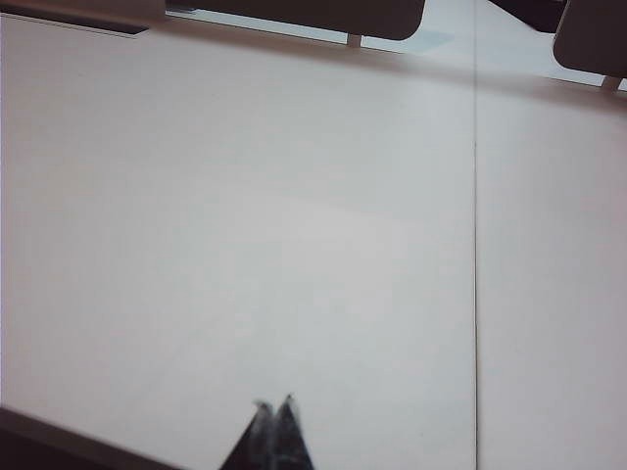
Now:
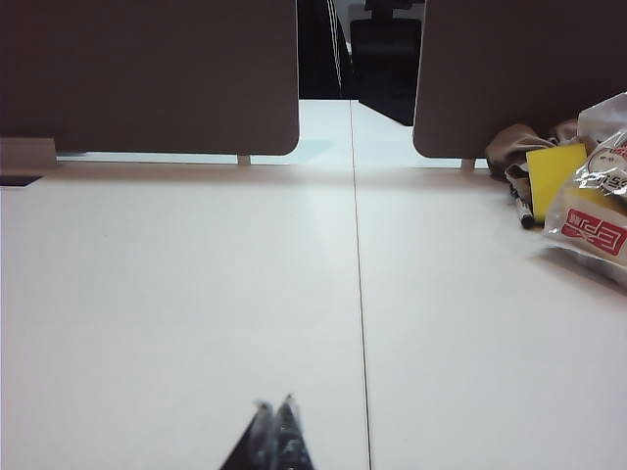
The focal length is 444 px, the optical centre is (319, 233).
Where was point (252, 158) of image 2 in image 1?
[363, 39]
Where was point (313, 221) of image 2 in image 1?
[425, 116]
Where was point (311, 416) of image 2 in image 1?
[413, 306]
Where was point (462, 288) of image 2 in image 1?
[593, 214]
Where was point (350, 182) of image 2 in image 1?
[470, 82]
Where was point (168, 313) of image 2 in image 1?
[272, 180]
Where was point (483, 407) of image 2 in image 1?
[606, 339]
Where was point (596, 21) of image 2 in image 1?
out of view
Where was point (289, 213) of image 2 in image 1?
[400, 104]
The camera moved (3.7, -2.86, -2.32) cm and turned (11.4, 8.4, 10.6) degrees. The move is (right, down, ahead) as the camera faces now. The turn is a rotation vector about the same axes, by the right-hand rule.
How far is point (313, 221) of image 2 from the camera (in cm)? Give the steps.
Match in image 1: (425, 116)
Lens distortion: small
With the camera's turn undone = (425, 116) rotated by (-11.4, -8.4, -10.6) degrees = (342, 197)
Shift in x = 342 - 313 = 29 px
Pixels from centre = 342 - 319 = 23 px
Depth = (focal length × move right - pixels from centre × move ahead) / shift = (444 × 3.7 - 23 × (-2.32)) / 29 = (1642.8 - (-53.36)) / 29 = 1696.16 / 29 = 58.5 cm
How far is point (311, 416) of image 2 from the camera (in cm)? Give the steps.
Match in image 1: (413, 306)
Lens distortion: small
With the camera's turn undone = (413, 306) rotated by (-11.4, -8.4, -10.6) degrees = (370, 384)
Shift in x = 370 - 311 = 59 px
Pixels from centre = 370 - 319 = 51 px
Depth = (focal length × move right - pixels from centre × move ahead) / shift = (444 × 3.7 - 51 × (-2.32)) / 59 = (1642.8 - (-118.32)) / 59 = 1761.12 / 59 = 29.8 cm
